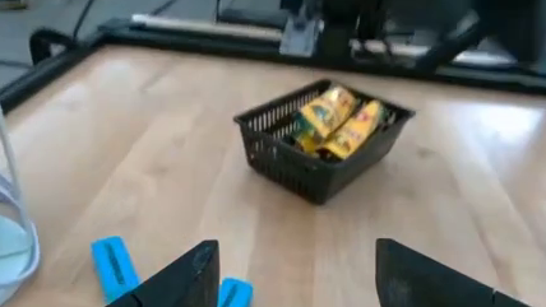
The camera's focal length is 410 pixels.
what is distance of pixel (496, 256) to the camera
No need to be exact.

roughly 32 centimeters

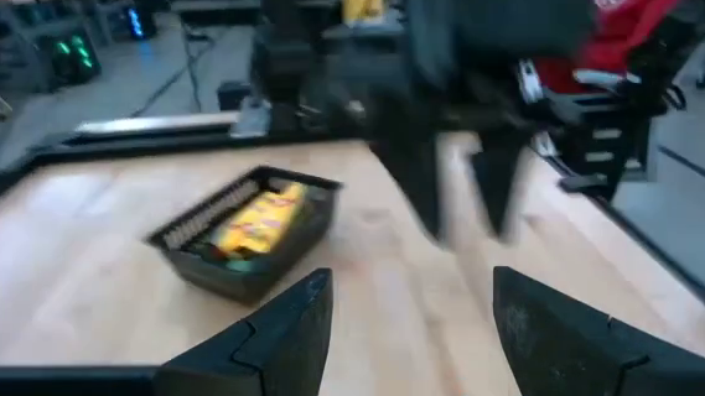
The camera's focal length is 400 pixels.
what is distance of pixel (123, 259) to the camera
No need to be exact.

roughly 41 centimeters

